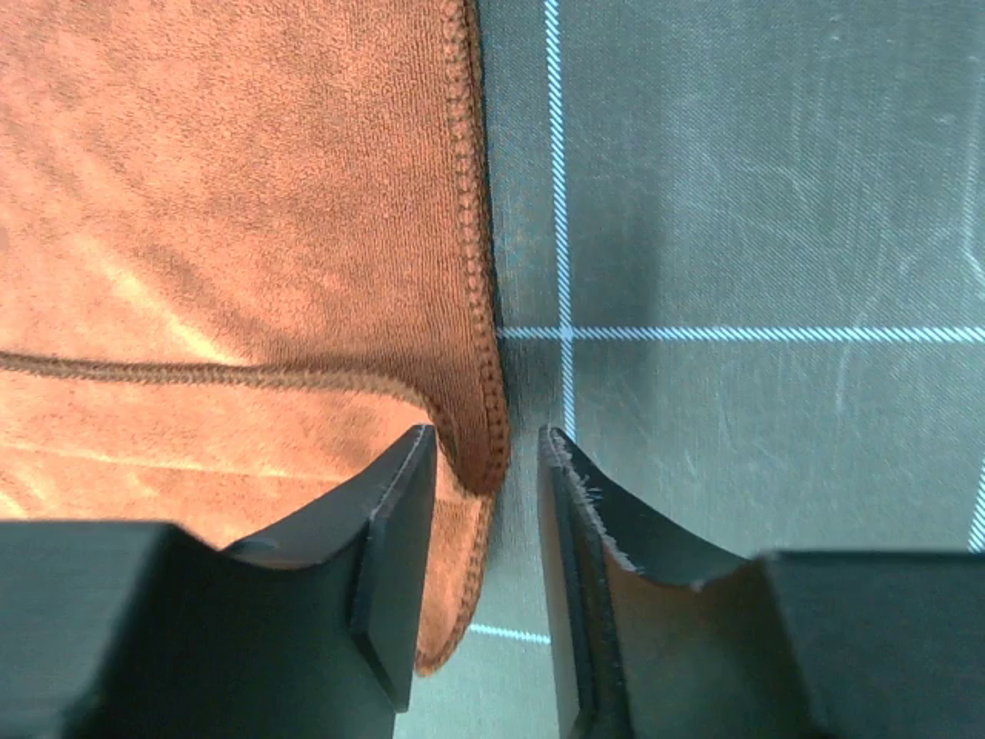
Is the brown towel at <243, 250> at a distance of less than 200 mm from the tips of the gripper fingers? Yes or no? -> Yes
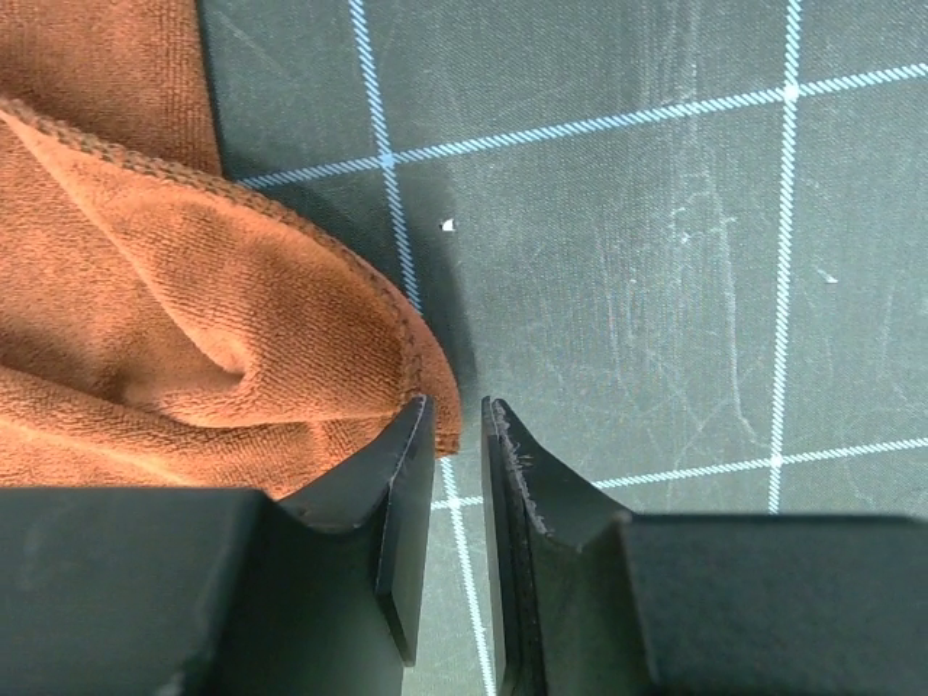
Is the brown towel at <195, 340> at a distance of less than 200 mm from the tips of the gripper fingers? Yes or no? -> Yes
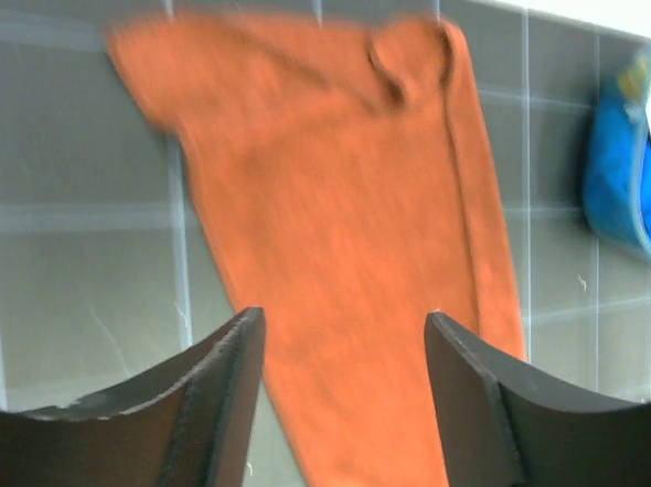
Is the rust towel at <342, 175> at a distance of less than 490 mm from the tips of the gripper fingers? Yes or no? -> Yes
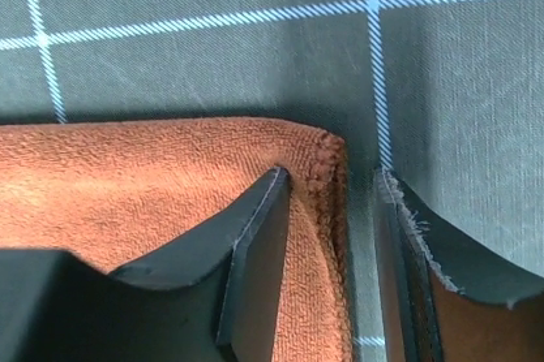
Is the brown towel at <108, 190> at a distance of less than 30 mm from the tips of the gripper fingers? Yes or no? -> No
